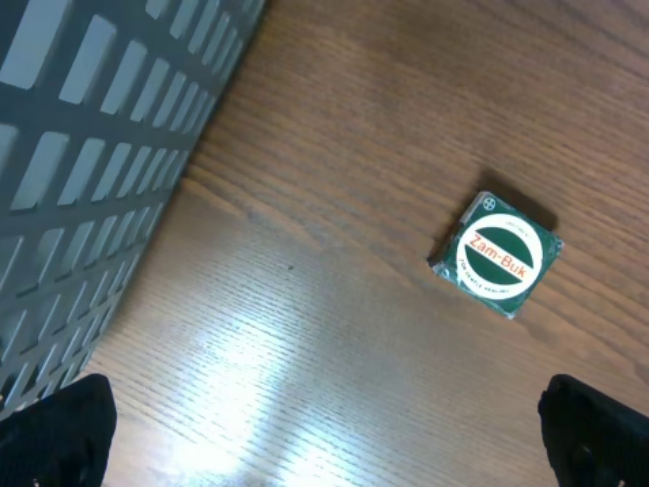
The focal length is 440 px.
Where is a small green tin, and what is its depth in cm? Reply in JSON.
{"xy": [500, 252], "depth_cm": 28.8}
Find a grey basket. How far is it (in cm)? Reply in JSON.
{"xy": [52, 94], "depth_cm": 12.3}
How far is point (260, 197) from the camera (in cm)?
32.2
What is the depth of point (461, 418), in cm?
32.8
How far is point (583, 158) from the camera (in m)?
0.303
